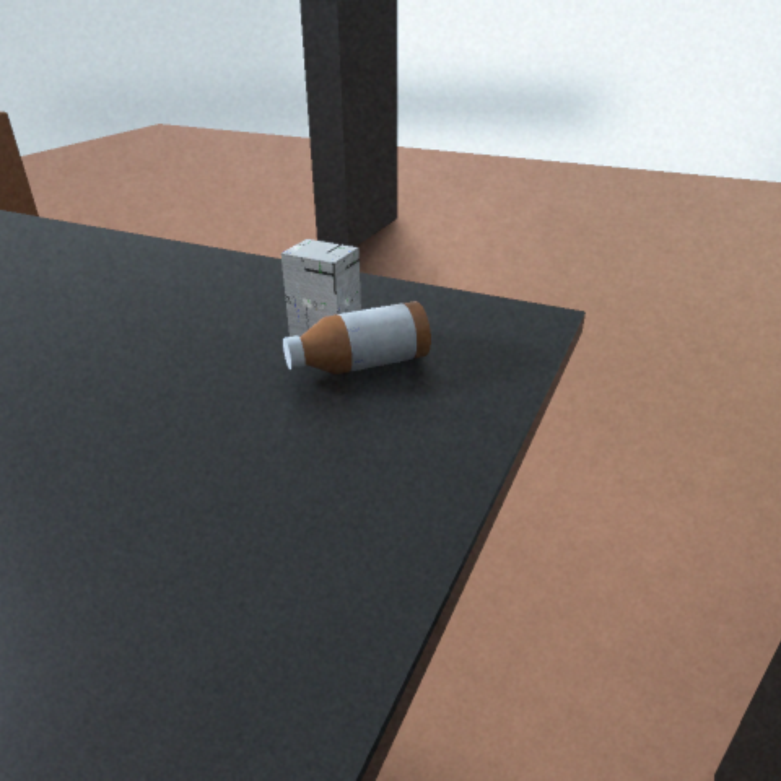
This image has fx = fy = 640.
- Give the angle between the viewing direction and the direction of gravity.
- 58 degrees
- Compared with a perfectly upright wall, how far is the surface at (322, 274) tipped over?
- 0 degrees
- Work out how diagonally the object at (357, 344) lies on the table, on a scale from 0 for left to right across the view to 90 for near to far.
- 21 degrees
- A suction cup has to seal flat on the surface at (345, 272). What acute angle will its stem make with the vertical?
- 90 degrees
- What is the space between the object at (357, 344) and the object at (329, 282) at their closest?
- 0.6 cm
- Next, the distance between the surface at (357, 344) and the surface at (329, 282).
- 7.6 cm
